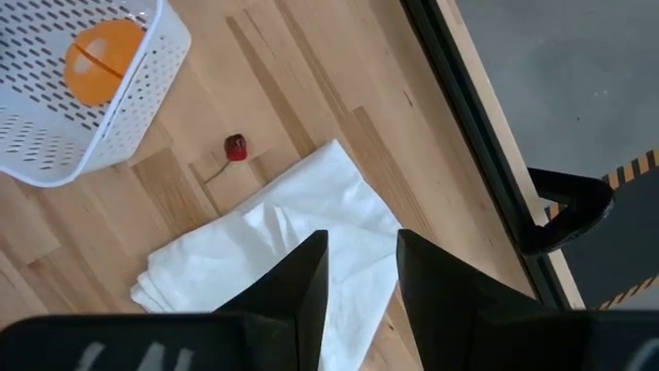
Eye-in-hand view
What's the range from the camera to the small dark-red cherry at (236,147)?
[A] 13.9 centimeters
[B] 27.6 centimeters
Answer: B
Is the spot at pixel (168,65) further back in the scene than the spot at pixel (419,36)?
[A] No
[B] Yes
Answer: A
How distant is the small dark-red cherry at (236,147) from the spot at pixel (419,36)?
[A] 4.7 centimeters
[B] 18.5 centimeters
[C] 9.4 centimeters
[D] 2.4 centimeters
Answer: B
nearer the camera? the spot at pixel (430,57) or the spot at pixel (77,172)
[A] the spot at pixel (77,172)
[B] the spot at pixel (430,57)
Answer: A
Straight-line distance, the spot at pixel (350,326) to the spot at pixel (77,172)?
[A] 61.0 centimeters
[B] 38.7 centimeters
[C] 24.5 centimeters
Answer: C
If I'm looking through this camera, how far away is the spot at pixel (178,81)?
[A] 16.0 centimeters
[B] 28.0 centimeters
[C] 86.4 centimeters
[D] 49.2 centimeters
Answer: B
What's the distance from my viewpoint to the spot at pixel (350,326)?
[A] 48.9 centimeters
[B] 121.8 centimeters
[C] 77.2 centimeters
[D] 31.0 centimeters
Answer: D
Can you estimate how far the spot at pixel (430,57) is from the spot at pixel (178,81)?
[A] 14.9 centimeters
[B] 47.2 centimeters
[C] 32.1 centimeters
[D] 21.9 centimeters
Answer: D
